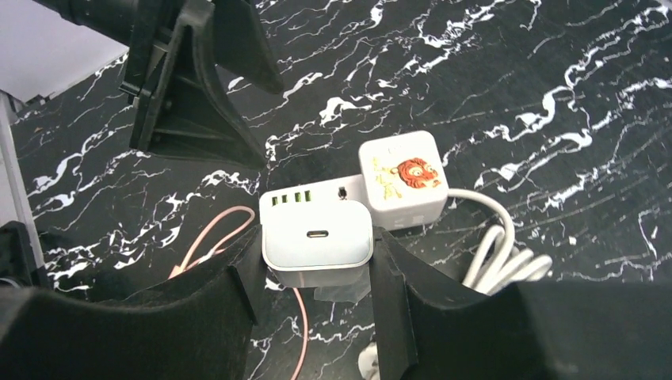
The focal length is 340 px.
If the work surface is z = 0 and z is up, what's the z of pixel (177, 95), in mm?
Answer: 173 mm.
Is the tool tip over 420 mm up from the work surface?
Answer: No.
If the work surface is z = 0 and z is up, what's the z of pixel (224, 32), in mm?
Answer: 128 mm.
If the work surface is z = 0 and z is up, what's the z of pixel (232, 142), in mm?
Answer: 132 mm.
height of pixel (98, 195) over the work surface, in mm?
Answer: 0 mm.
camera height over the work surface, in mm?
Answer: 317 mm.
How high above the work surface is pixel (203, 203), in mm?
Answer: 0 mm.
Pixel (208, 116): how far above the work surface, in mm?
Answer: 156 mm.
